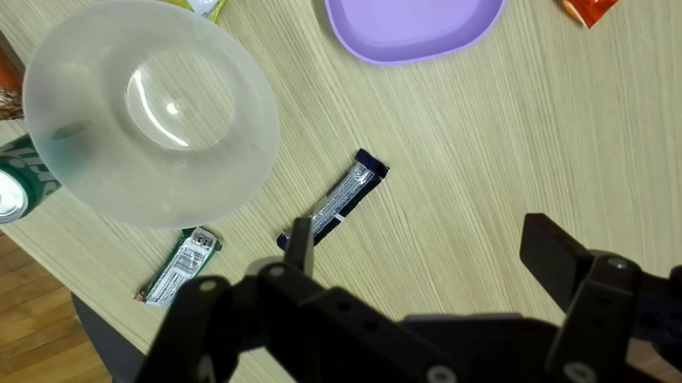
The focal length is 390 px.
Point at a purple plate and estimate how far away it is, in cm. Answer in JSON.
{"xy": [410, 32], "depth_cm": 41.4}
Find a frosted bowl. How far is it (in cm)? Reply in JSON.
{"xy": [203, 175], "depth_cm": 42.5}
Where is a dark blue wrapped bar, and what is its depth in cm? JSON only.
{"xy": [348, 194], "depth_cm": 46.3}
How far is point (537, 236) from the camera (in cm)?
14.4
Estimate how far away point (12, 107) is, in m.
0.364
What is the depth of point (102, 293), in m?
0.487
